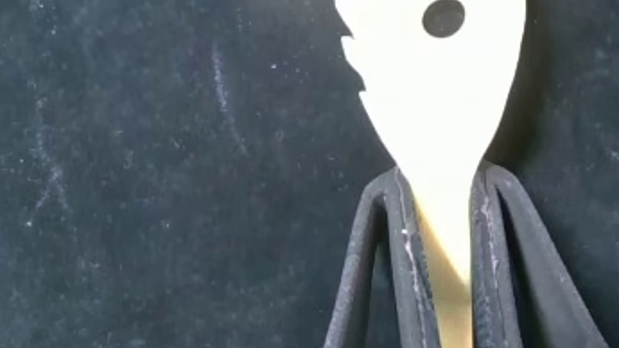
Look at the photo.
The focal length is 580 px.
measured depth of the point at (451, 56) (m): 0.115
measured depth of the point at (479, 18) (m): 0.114
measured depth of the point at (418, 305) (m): 0.091
